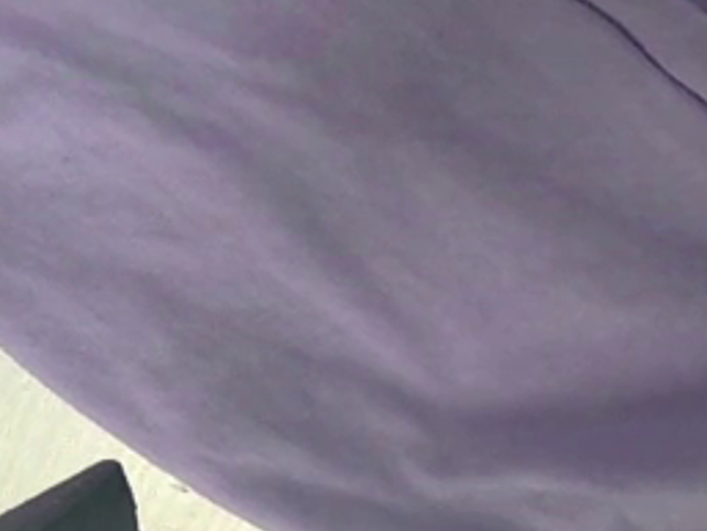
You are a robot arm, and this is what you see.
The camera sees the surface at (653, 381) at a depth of 17.4 centimeters.
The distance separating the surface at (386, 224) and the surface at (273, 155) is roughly 2.1 centimeters.
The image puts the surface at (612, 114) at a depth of 15.8 centimeters.
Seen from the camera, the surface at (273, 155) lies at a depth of 17.8 centimeters.
